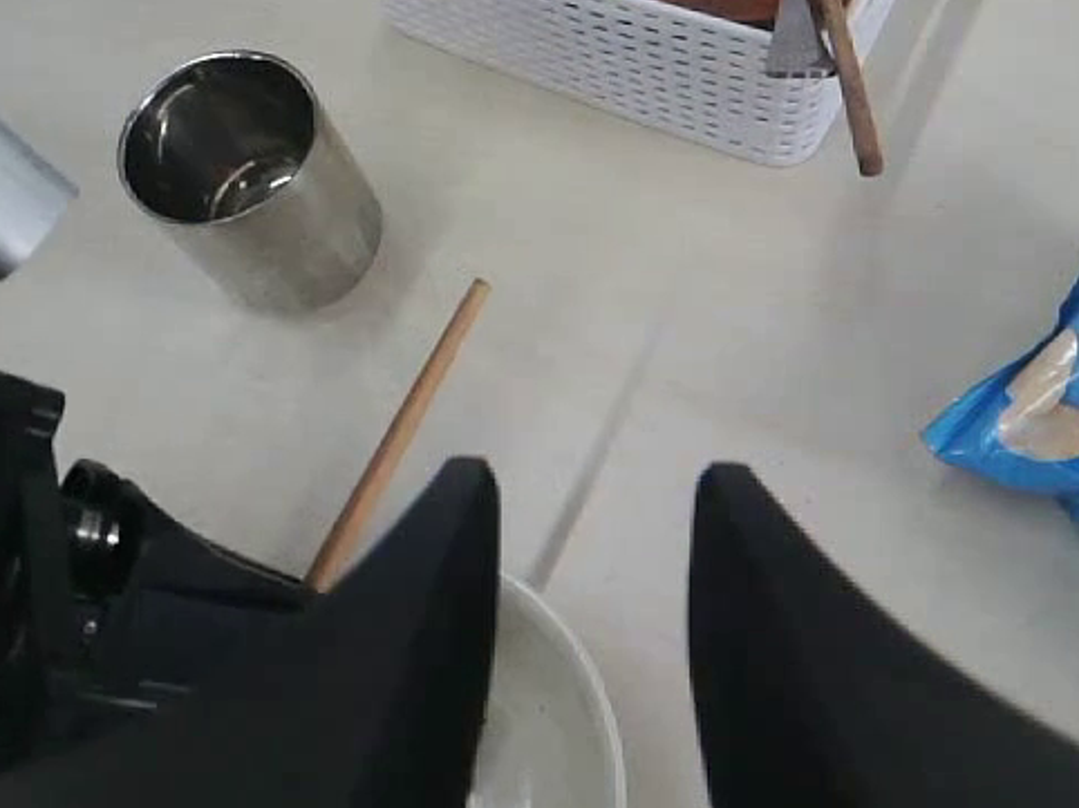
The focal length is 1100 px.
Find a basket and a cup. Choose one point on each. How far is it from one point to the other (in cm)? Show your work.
Basket: pixel (674, 70), depth ≈ 37.7 cm
Cup: pixel (233, 155), depth ≈ 39.8 cm
Gap across the image ≈ 15.9 cm
Depth gap = 39.8 − 37.7 = 2.1 cm
Straight-line distance = √(gap across the image² + depth gap²) = √(15.9² + 2.1²) = 16.0 cm
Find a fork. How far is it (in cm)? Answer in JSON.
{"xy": [800, 54], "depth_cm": 30.5}
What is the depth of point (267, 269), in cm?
37.4
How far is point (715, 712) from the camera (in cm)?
10.2
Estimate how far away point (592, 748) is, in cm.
29.8
